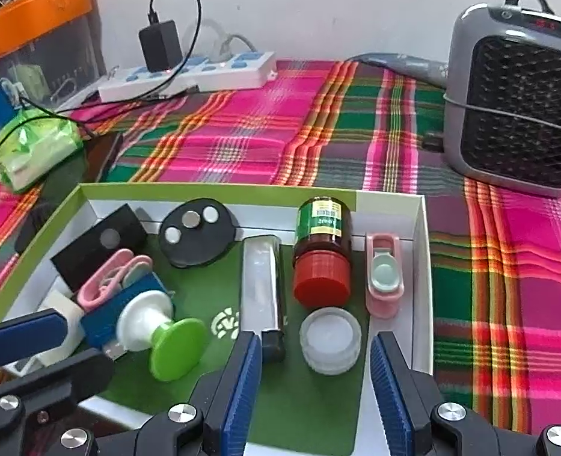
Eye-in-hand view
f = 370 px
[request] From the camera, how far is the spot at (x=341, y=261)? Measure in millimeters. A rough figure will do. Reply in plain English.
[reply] I'd estimate 173 mm.
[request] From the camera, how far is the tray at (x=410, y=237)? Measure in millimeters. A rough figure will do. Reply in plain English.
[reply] I'd estimate 200 mm.
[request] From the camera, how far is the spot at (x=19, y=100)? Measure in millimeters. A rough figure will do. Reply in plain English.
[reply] I'd estimate 498 mm.
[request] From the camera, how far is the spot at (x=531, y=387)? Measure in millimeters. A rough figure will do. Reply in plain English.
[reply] I'd estimate 133 mm.
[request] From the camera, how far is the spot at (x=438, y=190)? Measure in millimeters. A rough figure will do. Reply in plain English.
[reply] I'd estimate 242 mm.
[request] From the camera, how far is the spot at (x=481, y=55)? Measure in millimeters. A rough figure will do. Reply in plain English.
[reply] I'd estimate 185 mm.
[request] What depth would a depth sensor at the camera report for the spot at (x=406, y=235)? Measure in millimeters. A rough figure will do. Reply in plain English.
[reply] 200 mm or so.
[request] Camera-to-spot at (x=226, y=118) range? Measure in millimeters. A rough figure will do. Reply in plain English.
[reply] Close to 357 mm.
